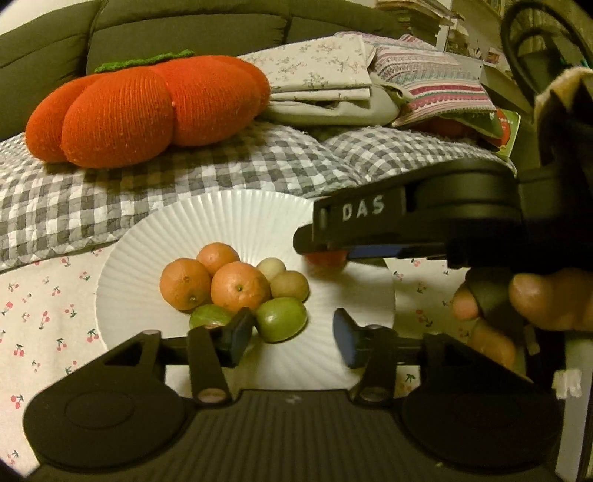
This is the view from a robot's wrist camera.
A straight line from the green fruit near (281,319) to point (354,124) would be 42.3 cm long.
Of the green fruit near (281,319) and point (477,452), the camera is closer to point (477,452).
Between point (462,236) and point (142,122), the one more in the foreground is point (462,236).
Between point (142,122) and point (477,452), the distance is 30.0 cm.
